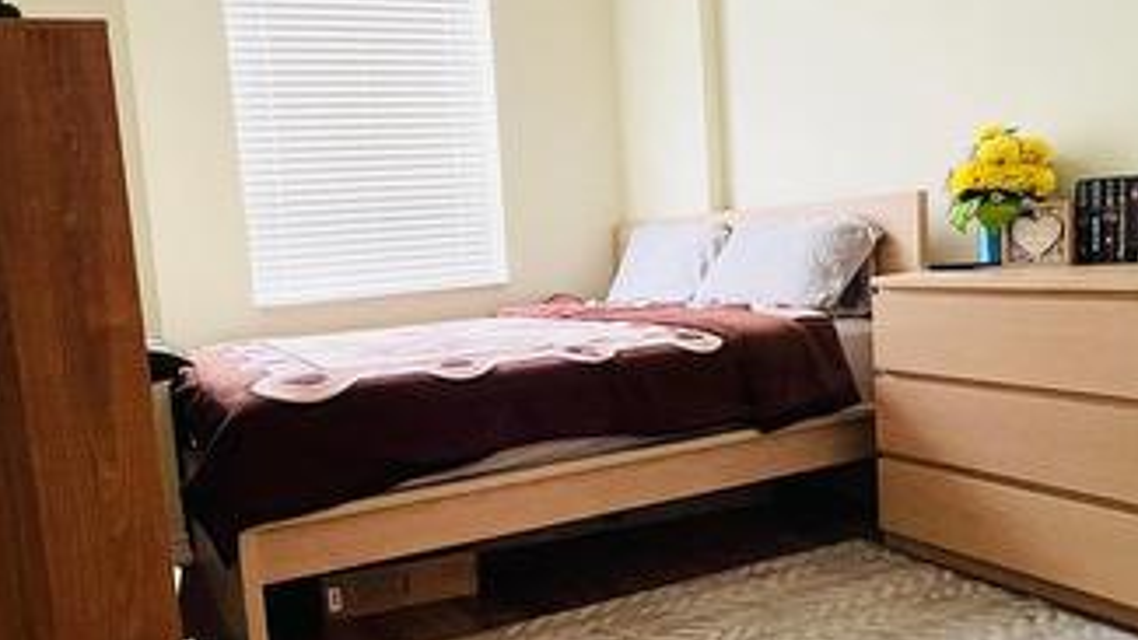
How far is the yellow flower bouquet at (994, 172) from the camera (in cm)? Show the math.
Endpoints: (945, 181), (1057, 181)
Real size ≈ 29.9 cm
Size in pixels = 1057 - 945 = 112 px
Focal length ≈ 940 px
Depth = focal length × real size / size in pixels = 940 × 29.9 / 112 = 250.9 cm
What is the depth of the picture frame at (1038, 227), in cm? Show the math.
Endpoints: (1004, 238), (1071, 238)
Real size ≈ 17.8 cm
Size in pixels = 1071 - 1004 = 67 px
Depth = focal length × real size / size in pixels = 940 × 17.8 / 67 = 249.7 cm
